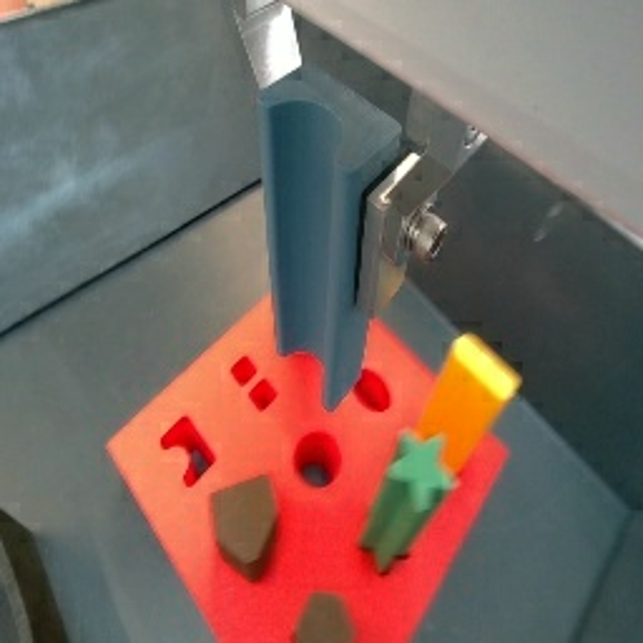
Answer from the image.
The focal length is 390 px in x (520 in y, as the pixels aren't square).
(1) Estimate the distance between the camera and pixel [604, 408]. I need it in centimeters. Digits only.
Solution: 35.0
(2) what is distance of pixel [325, 473] to the camera
I need it in centimeters. Digits only.
Solution: 34.3
(3) Can you tell me whether pixel [310, 405] or pixel [202, 571] is closer to the camera?
Solution: pixel [202, 571]
(4) Which sits in front relative to the camera, pixel [282, 458] or pixel [187, 350]?
Solution: pixel [282, 458]
(5) Give me the direct distance from pixel [310, 405] to pixel [591, 433]. I need it in centimeters. Digits only.
Solution: 26.7
(6) Distance between pixel [325, 473] and pixel [604, 408] please
I need it in centimeters. Digits only.
Solution: 25.5
(7) Guess how far pixel [591, 433] is from the lens. I need it in centimeters. Digits only.
Solution: 36.4
